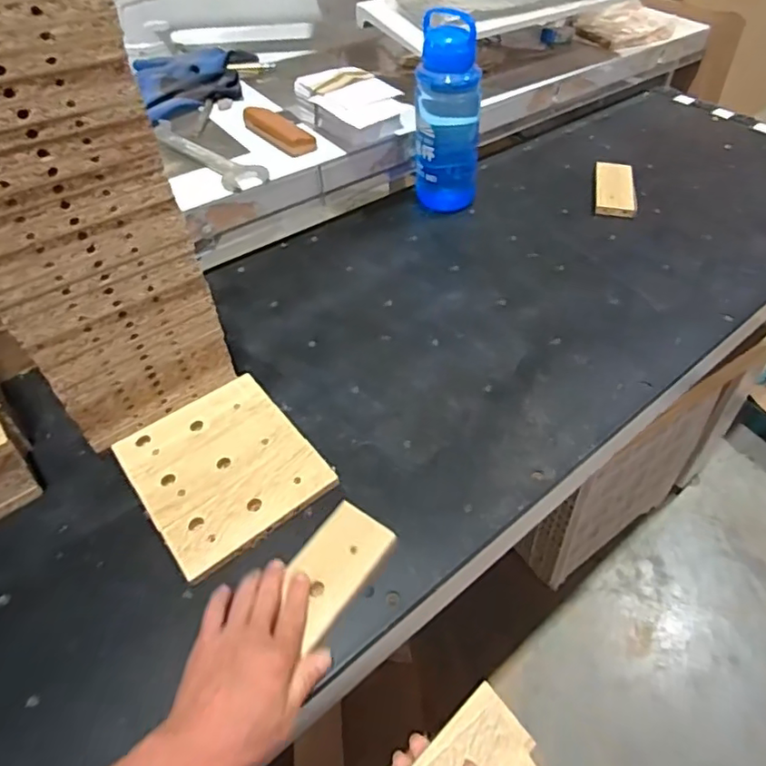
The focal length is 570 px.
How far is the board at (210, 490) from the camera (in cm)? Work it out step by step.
Edge pixels: (150, 519), (298, 430)
True span across the view ~ 18.9 cm
Span in pixels = sqrt((298 - 150)**2 + (519 - 430)**2) = 173 px
Distance = focal length * true span / span in pixels = 570 * 18.9 / 173 = 62.3 cm
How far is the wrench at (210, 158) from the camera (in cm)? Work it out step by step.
Edge pixels: (154, 127), (268, 180)
True span across the view ~ 19.9 cm
Span in pixels = sqrt((268 - 154)**2 + (180 - 127)**2) = 126 px
Distance = focal length * true span / span in pixels = 570 * 19.9 / 126 = 90.0 cm
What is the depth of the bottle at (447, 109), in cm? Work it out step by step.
Edge pixels: (449, 8), (447, 214)
True span across the view ~ 33.5 cm
Span in pixels = sqrt((449 - 447)**2 + (214 - 8)**2) = 206 px
Distance = focal length * true span / span in pixels = 570 * 33.5 / 206 = 92.7 cm
